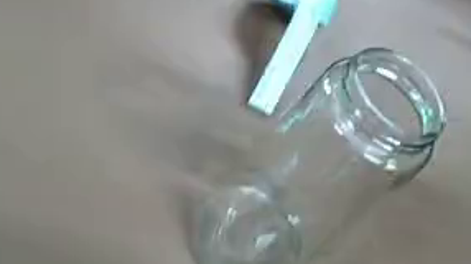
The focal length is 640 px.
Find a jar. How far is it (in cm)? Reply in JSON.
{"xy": [361, 132], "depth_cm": 30.3}
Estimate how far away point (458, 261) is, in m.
0.50
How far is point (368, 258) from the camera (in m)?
0.46
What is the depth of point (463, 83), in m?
0.66
